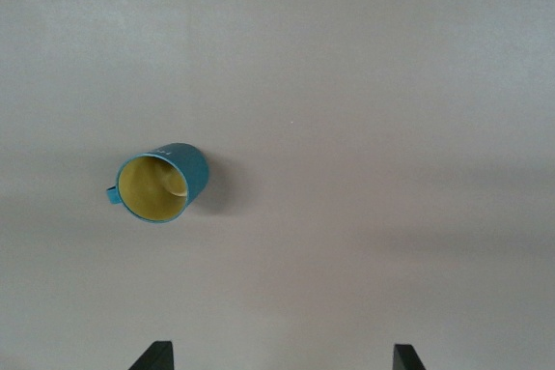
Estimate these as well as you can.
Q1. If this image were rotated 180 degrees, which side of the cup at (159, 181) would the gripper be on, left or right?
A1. Left.

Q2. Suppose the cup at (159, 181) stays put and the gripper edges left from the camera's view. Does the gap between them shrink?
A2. Yes.

